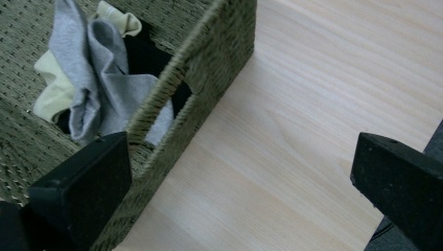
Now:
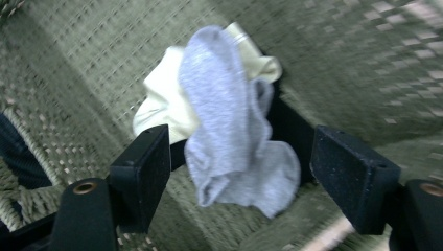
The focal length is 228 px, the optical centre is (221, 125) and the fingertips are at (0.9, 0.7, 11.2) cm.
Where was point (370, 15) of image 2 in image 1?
out of view
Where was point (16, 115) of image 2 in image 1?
out of view
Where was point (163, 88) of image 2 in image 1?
[49, 65]
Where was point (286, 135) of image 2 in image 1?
[156, 70]
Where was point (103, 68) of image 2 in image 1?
[8, 73]
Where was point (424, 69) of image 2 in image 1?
out of view
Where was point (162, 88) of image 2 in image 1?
[48, 66]
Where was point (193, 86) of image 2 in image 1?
[58, 46]
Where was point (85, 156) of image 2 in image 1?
out of view
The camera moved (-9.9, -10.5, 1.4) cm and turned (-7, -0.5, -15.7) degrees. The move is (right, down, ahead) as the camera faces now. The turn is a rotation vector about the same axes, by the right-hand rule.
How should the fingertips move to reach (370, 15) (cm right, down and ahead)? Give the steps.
In image 1: out of view, so can't triangulate
Depth by eye ~ 14.6 cm
Right of the camera ~ 9.7 cm
Down from the camera ~ -7.1 cm
Offset = (right, down, depth) - fingertips = (9.7, -7.1, 14.6) - (0.9, 0.7, 11.2) = (8.8, -7.8, 3.4) cm
Is that point where the fingertips would close? no
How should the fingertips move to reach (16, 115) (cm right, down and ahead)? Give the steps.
In image 1: out of view, so can't triangulate
Depth by eye ~ 19.5 cm
Right of the camera ~ -17.7 cm
Down from the camera ~ -0.8 cm
Offset = (right, down, depth) - fingertips = (-17.7, -0.8, 19.5) - (0.9, 0.7, 11.2) = (-18.6, -1.5, 8.3) cm
Is that point where the fingertips would close? no
